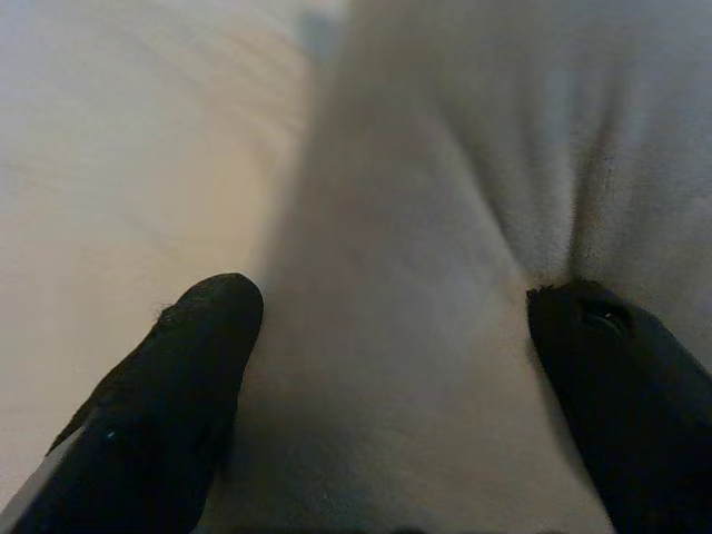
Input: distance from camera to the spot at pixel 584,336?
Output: 79mm
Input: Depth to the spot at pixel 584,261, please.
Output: 99mm
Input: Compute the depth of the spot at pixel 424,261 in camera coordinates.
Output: 98mm
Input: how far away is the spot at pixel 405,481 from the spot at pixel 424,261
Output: 44mm
